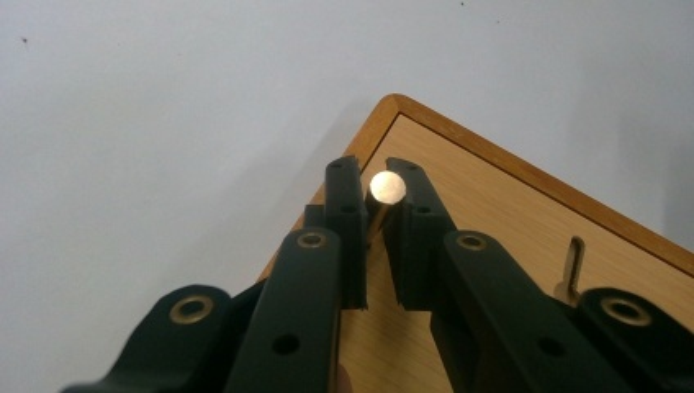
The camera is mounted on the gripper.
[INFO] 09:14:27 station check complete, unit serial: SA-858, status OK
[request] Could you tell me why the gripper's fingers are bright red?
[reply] They're actually black, not red.
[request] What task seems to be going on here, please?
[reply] Gripping or placing a metal rod
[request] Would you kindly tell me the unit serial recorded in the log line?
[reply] SA-858
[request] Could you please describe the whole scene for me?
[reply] A black two-fingered gripper reaches over a light wooden surface with a darker wooden border, which lies against a plain pale background. A shiny, round-ended metal rod sits between the gripper's fingertips. Another slim metal piece stands on the wood to the right.
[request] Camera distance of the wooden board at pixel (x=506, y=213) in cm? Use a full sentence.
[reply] The camera sees the wooden board at pixel (x=506, y=213) at a depth of 11.1 centimetres.
